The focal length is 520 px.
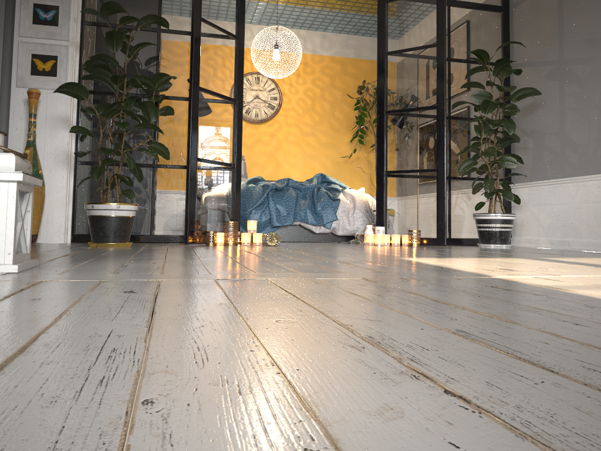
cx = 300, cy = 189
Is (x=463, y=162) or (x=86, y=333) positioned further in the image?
(x=463, y=162)

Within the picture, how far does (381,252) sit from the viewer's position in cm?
334

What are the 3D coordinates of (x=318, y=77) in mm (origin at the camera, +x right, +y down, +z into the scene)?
(267, -1627, 7497)

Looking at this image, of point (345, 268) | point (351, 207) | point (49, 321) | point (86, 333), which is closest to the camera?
point (86, 333)

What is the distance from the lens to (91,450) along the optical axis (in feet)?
1.27

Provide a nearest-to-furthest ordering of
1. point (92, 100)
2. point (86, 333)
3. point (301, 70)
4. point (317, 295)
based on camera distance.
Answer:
point (86, 333) < point (317, 295) < point (92, 100) < point (301, 70)

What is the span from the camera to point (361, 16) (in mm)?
6978

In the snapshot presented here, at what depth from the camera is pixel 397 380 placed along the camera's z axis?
0.57 metres

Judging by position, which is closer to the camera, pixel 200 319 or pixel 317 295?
pixel 200 319

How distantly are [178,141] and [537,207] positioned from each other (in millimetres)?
3241

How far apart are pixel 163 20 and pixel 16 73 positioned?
4.01 feet

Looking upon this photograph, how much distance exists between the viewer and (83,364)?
2.03 ft

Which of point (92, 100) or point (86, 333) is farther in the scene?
point (92, 100)

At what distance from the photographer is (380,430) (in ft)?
1.43

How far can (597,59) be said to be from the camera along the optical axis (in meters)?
4.09

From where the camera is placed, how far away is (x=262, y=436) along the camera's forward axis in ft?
1.35

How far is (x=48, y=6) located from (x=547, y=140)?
431 centimetres

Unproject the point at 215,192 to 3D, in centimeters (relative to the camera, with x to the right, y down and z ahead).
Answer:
(-69, 2, 417)

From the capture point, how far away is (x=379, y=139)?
4786mm

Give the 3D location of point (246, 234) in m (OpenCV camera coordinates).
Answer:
(-0.42, 0.34, 4.06)

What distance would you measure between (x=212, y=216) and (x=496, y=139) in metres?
2.73

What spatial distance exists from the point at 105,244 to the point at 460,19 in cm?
386

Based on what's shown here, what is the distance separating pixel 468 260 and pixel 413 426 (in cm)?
237
